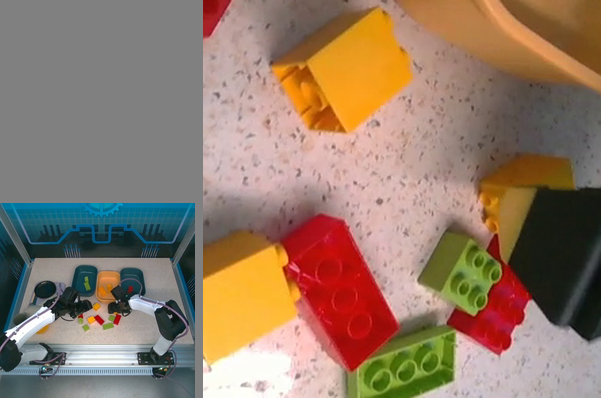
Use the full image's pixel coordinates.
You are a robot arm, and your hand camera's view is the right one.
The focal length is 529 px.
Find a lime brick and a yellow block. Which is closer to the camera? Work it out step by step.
Lime brick: at (402, 370), depth ≈ 27.6 cm
Yellow block: at (226, 297), depth ≈ 18.6 cm
Compare the depths: 18.6 < 27.6
Closer: yellow block
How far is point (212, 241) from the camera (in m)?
0.212
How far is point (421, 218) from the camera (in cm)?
27.1
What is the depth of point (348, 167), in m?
0.240
